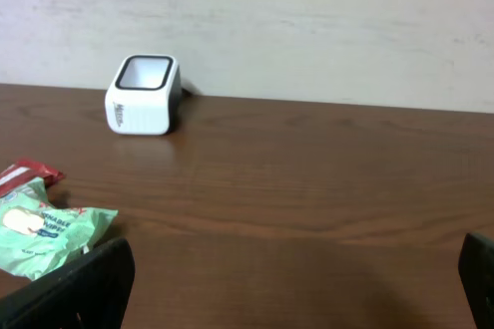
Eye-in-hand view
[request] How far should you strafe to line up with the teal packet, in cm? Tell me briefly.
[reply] 21 centimeters to the left.
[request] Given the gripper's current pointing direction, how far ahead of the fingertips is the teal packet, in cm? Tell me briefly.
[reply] 13 centimeters or so.
